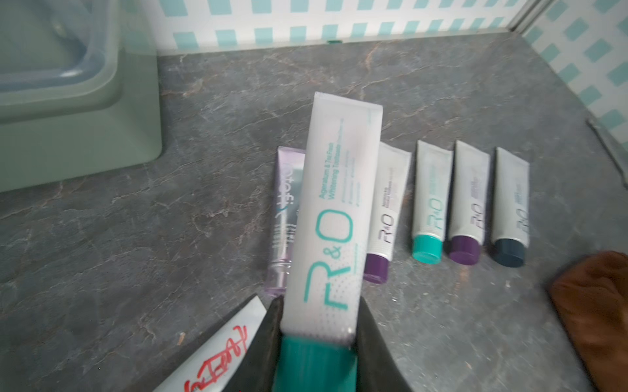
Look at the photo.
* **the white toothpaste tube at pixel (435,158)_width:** 3.6 centimeters
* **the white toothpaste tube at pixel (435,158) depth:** 29.1 centimeters
